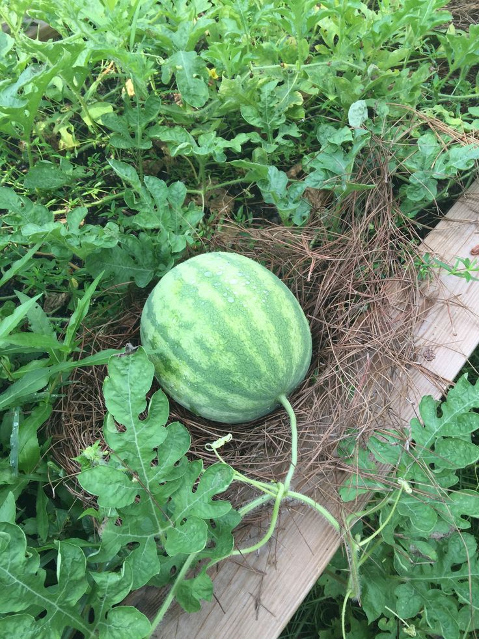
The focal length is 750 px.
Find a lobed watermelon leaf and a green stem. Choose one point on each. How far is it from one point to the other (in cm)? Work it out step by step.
Lobed watermelon leaf: at (155, 484), depth ≈ 72.3 cm
Green stem: at (293, 440), depth ≈ 80.1 cm
Offset in the image plane ≈ 14.2 cm
Depth offset = 80.1 - 72.3 = 7.8 cm
Straight-line distance = sqrt(offset in the image plane^2 + depth offset^2) = sqrt(14.2^2 + 7.8^2) = 16.2 cm
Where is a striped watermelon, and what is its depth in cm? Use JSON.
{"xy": [226, 337], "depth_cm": 80.5}
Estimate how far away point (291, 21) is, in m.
0.944
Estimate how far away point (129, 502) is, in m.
0.701
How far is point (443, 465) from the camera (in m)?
0.786
